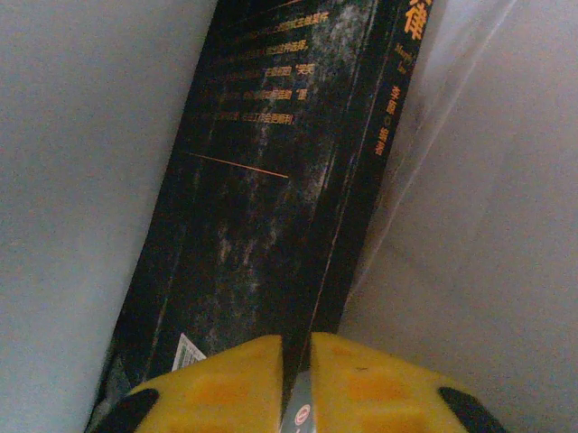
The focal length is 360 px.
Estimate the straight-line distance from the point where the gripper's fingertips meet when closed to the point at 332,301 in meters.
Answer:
0.02

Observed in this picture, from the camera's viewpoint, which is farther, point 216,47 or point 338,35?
point 216,47

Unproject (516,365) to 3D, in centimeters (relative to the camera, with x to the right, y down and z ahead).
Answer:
(5.6, 3.6, 8.7)

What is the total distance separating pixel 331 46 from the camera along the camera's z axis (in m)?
0.10

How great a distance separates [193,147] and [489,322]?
0.13 m

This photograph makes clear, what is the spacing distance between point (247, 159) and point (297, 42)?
40 mm

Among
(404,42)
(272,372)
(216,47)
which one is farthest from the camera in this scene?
(216,47)

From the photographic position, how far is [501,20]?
0.10 metres

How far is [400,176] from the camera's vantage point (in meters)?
0.12

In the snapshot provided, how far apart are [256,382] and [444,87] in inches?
3.94

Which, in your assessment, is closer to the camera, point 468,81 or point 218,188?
point 468,81

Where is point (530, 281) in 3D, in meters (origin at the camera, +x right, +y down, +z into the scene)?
(0.059, 0.015, 0.086)

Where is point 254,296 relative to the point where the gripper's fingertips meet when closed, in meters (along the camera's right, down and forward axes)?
(-0.013, -0.011, 0.015)

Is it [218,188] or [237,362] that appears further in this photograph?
[218,188]

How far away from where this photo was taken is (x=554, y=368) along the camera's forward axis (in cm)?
8.1

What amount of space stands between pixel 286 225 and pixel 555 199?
6.7 cm

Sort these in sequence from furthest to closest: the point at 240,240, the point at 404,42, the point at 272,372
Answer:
1. the point at 240,240
2. the point at 404,42
3. the point at 272,372

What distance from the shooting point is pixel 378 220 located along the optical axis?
0.407ft

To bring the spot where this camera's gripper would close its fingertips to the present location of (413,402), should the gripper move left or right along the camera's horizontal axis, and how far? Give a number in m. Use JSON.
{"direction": "right", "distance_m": 0.019}

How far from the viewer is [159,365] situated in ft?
0.47

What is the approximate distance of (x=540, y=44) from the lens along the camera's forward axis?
0.09 metres

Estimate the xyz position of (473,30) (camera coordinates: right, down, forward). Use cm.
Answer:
(5.4, -5.6, 10.4)

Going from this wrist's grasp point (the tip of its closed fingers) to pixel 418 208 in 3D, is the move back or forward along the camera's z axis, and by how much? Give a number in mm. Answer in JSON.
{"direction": "forward", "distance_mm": 20}

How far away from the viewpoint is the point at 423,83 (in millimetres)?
115

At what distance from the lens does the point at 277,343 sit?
0.08m

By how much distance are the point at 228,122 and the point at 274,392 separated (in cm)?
9.9

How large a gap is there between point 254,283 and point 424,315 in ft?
0.17
